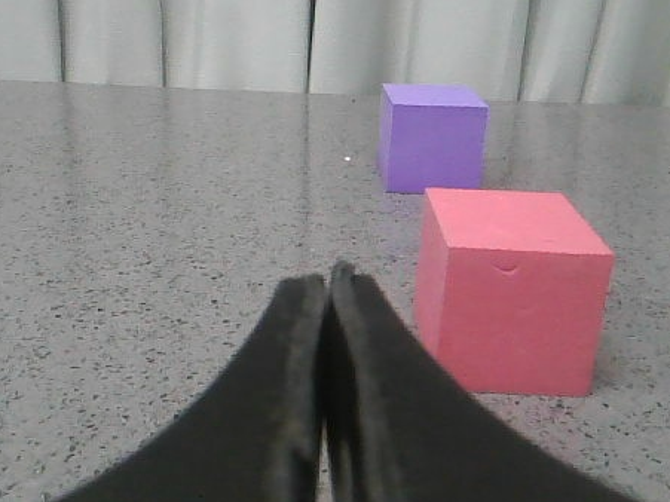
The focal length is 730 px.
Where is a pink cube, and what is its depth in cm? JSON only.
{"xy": [513, 288], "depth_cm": 26.4}
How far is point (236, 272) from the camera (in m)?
0.362
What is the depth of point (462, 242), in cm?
26.4
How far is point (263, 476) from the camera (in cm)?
6.5
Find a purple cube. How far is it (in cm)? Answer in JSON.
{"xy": [431, 137], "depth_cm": 46.3}
